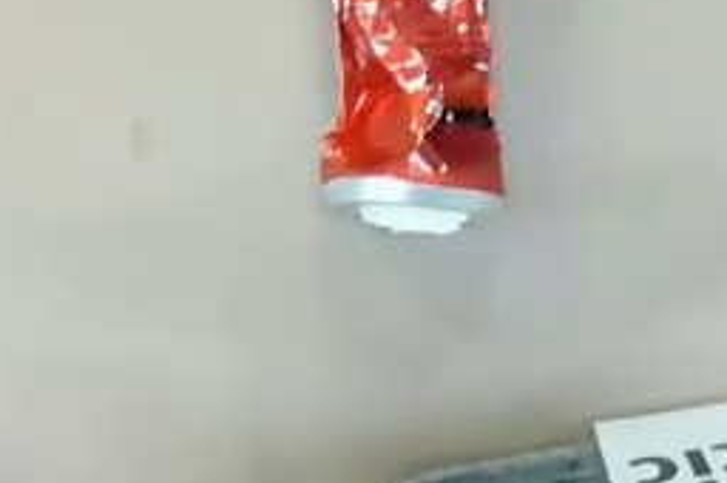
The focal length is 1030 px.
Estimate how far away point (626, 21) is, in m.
0.324
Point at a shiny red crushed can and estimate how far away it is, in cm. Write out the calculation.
Position in the image: (410, 140)
Opposite edges: (335, 8), (483, 5)
Span in the image = √((483 - 335)² + (8 - 5)²) = 148 px
Actual span ≈ 4.3 cm
Depth = focal length · actual span / span in the image = 1030 · 4.3 / 148 = 29.9 cm
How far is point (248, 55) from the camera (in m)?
0.324
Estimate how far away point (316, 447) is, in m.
0.319
